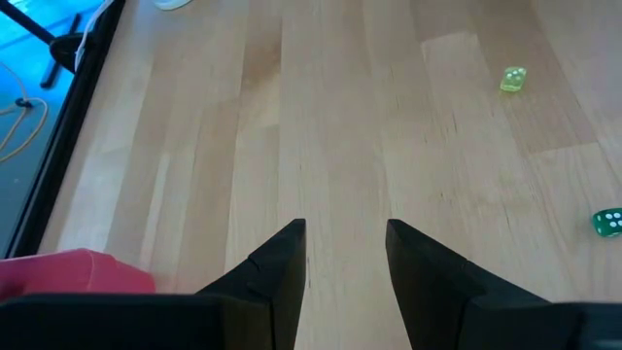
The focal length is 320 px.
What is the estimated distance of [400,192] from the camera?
0.790 feet

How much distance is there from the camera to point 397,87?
284 mm

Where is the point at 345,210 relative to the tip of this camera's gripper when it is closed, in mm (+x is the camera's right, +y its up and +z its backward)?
(15, -7, -140)

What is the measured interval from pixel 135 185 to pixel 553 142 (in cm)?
38.3

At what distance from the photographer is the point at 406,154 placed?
0.254 m

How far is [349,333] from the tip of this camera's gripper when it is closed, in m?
0.132

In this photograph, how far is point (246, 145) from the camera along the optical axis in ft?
1.025

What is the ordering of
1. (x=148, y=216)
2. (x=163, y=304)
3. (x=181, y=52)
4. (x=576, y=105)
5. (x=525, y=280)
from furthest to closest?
(x=181, y=52) → (x=148, y=216) → (x=576, y=105) → (x=525, y=280) → (x=163, y=304)

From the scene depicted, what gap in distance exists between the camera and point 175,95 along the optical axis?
0.384 meters

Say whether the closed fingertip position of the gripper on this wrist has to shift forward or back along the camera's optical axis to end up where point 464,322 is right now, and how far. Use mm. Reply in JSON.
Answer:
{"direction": "back", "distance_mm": 51}

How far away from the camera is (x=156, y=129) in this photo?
0.367 meters

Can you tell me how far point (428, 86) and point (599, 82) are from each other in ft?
0.391

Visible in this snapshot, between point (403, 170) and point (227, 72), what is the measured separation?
9.53 inches

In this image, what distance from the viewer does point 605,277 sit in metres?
0.180

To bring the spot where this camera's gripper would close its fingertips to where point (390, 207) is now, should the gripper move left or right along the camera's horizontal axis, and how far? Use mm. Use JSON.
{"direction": "right", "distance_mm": 48}

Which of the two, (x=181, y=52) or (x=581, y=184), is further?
(x=181, y=52)

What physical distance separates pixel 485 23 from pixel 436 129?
119mm

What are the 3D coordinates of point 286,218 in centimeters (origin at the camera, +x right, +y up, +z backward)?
(-2.3, -3.4, -26.3)

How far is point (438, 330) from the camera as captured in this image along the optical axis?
0.069m

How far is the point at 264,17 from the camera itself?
1.286 feet

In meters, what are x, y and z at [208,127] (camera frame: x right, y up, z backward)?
(-0.114, 0.054, -0.341)

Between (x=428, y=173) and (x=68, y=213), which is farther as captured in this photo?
(x=68, y=213)

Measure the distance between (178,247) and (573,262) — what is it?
0.975 ft

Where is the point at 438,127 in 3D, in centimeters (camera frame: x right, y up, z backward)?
(10.1, 4.1, -25.5)

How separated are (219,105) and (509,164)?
0.939 ft

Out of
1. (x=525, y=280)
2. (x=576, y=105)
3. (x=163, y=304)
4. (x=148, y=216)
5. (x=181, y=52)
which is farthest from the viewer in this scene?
(x=181, y=52)

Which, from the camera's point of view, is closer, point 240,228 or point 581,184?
point 581,184
